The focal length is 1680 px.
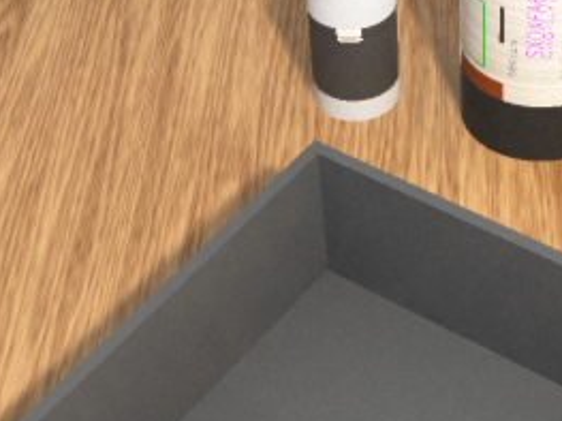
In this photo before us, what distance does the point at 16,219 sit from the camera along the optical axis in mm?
921

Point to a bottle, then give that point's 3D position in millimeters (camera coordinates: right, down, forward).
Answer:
(353, 24), at (39, -101, 908)

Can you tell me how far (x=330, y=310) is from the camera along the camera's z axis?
85.1 cm

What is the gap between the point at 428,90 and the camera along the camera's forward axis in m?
0.971

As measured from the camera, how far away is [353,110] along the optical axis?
951 mm

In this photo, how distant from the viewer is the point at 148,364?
76.3 cm

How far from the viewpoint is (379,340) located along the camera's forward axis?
834 mm

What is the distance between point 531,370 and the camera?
81.3 centimetres

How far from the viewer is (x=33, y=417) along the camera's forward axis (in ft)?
2.331
